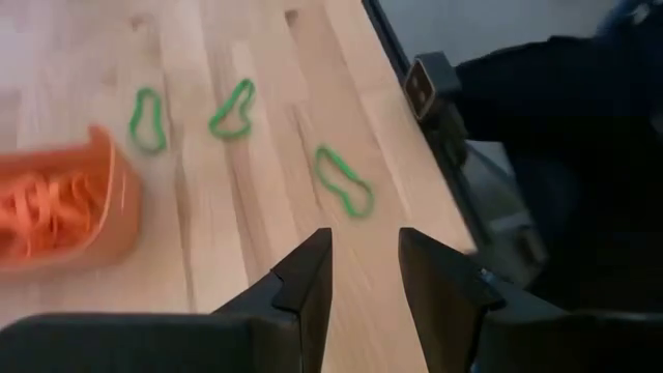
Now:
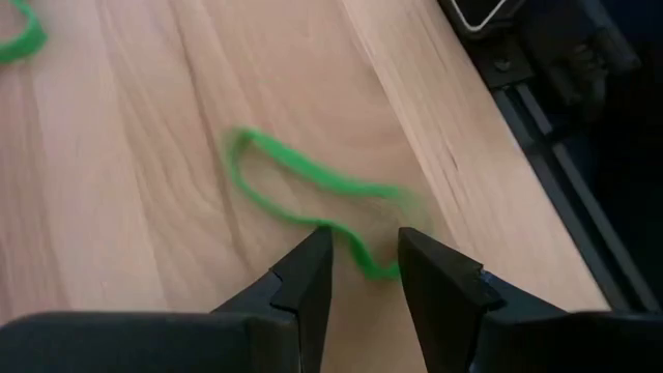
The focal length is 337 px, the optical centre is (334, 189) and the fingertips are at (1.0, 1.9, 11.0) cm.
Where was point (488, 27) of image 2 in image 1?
[423, 118]
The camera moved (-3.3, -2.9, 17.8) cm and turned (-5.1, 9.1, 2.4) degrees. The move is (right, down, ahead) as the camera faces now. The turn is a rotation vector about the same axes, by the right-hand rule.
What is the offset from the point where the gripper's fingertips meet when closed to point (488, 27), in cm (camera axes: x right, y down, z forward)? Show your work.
Match in image 1: (423, 118)
Lens distortion: small
With the camera's turn undone = (423, 118) rotated by (5.1, -9.1, -2.4) degrees = (365, 86)
Parallax in x = 365 - 488 = -123 px
Pixels from centre = 365 - 334 = 31 px
Depth = (focal length * move right - pixels from centre * move ahead) / parallax = (337 * (-3.3) - 31 * 17.8) / (-123) = (-1112.1 - 551.8) / (-123) = -1663.9 / (-123) = 13.5 cm
Right of the camera ≈ 6.3 cm
Down from the camera ≈ -6.6 cm
Offset = (right, down, depth) - fingertips = (6.3, -6.6, 13.5) - (1.0, 1.9, 11.0) = (5.3, -8.5, 2.5) cm
Between the fingers? no
